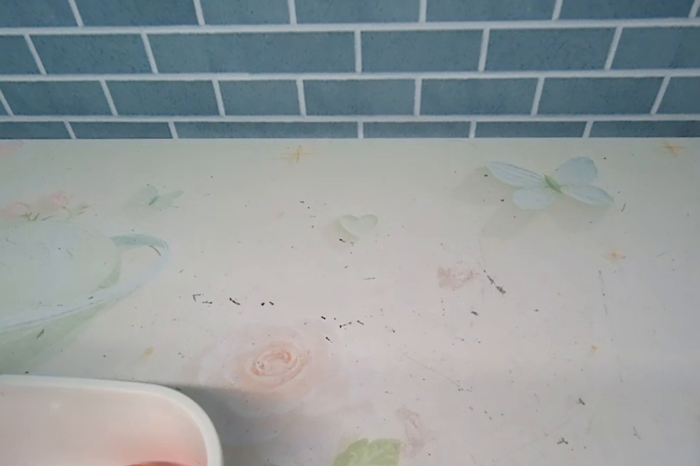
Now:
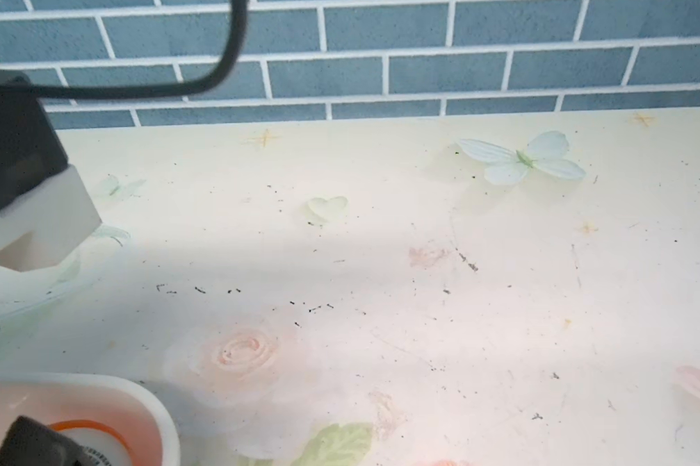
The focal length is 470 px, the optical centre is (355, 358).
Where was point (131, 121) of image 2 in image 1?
[169, 133]
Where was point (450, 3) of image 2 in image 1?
[485, 29]
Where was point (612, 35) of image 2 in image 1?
[644, 65]
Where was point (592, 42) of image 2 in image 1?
[623, 70]
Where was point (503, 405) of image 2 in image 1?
[529, 429]
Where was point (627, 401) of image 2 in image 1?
[652, 430]
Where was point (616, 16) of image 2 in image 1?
[649, 46]
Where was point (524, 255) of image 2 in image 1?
[551, 280]
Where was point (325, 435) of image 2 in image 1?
[354, 450]
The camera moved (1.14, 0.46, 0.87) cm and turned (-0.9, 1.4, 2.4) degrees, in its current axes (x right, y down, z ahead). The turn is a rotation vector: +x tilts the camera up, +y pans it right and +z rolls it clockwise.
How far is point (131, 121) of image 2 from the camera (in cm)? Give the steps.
Match in image 1: (169, 133)
Lens distortion: small, but non-square pixels can throw off triangulation
Estimated depth ~ 53.1 cm
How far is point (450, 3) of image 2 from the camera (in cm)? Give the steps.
Match in image 1: (485, 29)
Lens distortion: small, but non-square pixels can throw off triangulation
Estimated depth ~ 45.0 cm
